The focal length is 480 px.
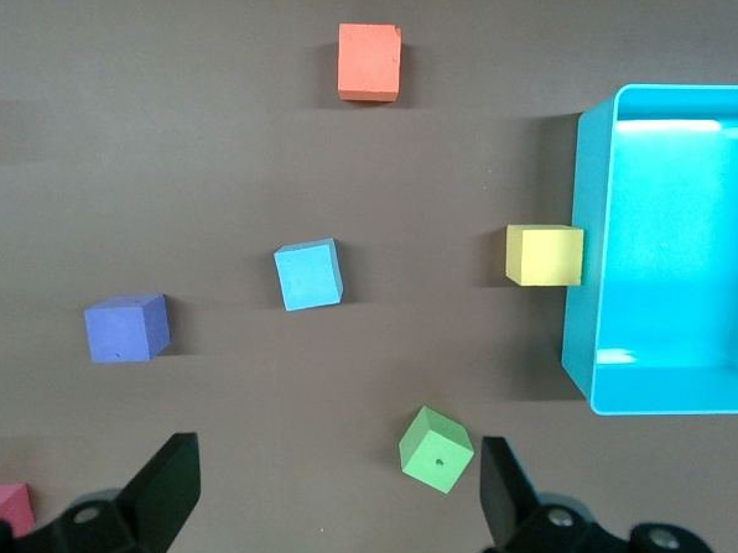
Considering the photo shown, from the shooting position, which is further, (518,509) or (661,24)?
(661,24)

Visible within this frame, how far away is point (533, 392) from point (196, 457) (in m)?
0.511

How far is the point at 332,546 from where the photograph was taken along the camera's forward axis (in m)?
0.625

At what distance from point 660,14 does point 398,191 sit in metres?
0.338

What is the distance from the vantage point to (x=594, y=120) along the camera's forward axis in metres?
0.472

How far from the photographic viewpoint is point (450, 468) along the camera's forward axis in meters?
0.536

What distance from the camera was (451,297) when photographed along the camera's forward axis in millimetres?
562

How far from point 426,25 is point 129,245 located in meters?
0.410

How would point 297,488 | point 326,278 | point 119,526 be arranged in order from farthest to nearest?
point 297,488, point 326,278, point 119,526

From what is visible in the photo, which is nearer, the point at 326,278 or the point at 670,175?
the point at 326,278

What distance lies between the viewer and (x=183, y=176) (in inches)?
20.99

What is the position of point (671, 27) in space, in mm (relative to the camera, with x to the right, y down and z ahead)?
(326, -269, 505)

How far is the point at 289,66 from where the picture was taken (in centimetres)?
51.1

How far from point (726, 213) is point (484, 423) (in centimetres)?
37.4

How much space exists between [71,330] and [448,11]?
56.1 cm

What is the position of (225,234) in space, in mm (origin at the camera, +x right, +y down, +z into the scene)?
(-162, -48, 546)

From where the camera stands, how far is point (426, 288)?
56.0 centimetres

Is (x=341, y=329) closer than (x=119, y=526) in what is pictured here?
No

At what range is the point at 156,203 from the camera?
539mm

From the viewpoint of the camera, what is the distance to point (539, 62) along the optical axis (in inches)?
20.12

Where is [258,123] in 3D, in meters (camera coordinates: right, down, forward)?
(-0.121, -0.168, 0.522)

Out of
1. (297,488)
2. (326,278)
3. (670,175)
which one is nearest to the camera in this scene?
(326,278)

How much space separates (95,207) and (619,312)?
618 mm
